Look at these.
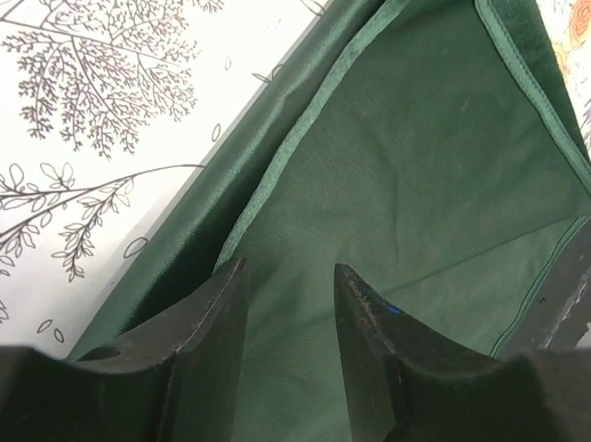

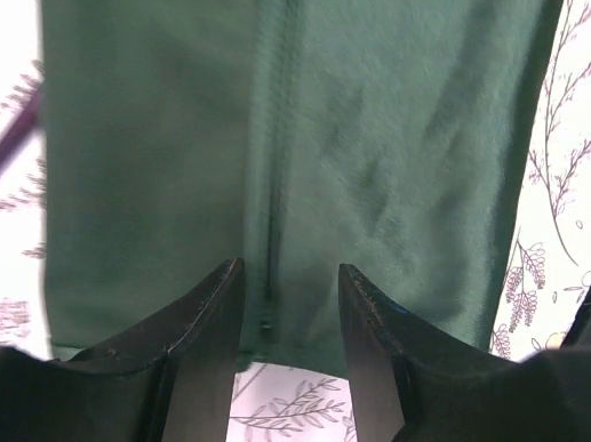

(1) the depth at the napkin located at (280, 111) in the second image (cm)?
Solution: 14.9 centimeters
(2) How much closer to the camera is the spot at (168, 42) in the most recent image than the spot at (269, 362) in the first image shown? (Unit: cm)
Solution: 3.7 centimeters
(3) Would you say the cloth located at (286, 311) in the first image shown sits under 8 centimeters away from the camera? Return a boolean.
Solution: False
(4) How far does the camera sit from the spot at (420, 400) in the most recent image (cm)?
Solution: 5.4 centimeters
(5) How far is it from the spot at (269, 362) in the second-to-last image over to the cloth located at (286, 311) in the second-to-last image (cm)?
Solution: 2.3 centimeters
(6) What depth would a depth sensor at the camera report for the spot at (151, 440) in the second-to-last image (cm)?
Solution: 5.9 centimeters
